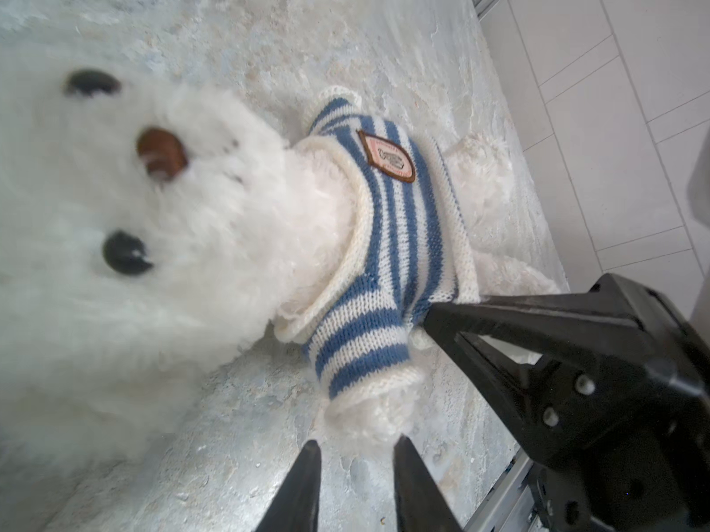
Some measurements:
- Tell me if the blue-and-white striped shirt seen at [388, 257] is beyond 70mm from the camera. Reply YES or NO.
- YES
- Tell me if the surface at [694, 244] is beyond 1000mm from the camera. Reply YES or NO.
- NO
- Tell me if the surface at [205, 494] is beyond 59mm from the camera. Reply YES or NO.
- YES
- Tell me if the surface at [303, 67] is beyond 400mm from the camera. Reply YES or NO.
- NO
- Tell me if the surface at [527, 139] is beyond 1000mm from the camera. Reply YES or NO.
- NO
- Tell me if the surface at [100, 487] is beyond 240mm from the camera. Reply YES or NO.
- NO
